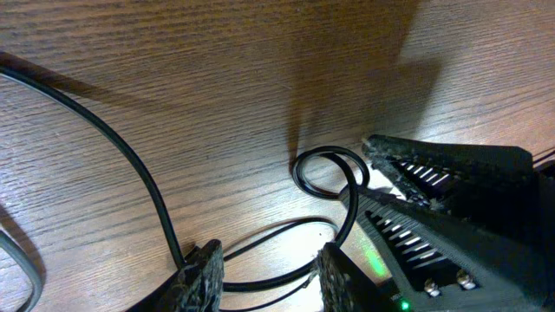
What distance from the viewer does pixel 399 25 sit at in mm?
127

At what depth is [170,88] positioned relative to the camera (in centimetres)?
10.4

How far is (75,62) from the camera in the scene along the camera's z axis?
8.7cm

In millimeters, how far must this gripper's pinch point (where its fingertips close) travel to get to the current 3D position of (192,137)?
62

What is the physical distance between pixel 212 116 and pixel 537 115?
29.4cm

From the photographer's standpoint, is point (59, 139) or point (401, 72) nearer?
point (59, 139)

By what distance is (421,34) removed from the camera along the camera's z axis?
5.33 inches

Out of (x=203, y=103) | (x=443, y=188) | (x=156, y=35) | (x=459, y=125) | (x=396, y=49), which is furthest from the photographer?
(x=459, y=125)

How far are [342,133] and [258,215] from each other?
0.240 ft

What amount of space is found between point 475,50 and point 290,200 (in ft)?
0.459

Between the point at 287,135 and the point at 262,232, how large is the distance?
0.272ft

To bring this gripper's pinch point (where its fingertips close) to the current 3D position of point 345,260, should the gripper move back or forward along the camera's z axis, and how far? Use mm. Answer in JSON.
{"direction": "back", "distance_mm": 17}

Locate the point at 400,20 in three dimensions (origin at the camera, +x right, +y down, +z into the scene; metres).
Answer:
(0.055, -0.061, 0.125)

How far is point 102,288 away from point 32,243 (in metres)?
0.057

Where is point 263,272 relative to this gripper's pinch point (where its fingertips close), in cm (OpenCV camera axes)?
(-1.2, 6.4, 14.1)

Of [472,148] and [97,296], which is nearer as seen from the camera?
[472,148]

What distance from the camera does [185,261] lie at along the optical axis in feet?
0.567

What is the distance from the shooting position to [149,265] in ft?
0.555

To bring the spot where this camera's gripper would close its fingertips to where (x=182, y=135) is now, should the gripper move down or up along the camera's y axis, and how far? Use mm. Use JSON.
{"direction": "up", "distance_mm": 43}

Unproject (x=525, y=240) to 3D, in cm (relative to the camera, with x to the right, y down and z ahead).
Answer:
(10.6, 3.6, 11.9)

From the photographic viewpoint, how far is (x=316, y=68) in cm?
12.4

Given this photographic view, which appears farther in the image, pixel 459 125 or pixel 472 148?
pixel 459 125

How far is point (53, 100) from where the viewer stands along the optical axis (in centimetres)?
9.1

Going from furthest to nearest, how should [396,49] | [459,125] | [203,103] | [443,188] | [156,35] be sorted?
[459,125] → [443,188] → [396,49] → [203,103] → [156,35]

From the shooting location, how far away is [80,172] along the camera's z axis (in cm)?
11.1

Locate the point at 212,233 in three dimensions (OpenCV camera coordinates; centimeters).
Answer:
(-4.1, 4.7, 17.3)

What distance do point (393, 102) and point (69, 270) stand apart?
7.75 inches
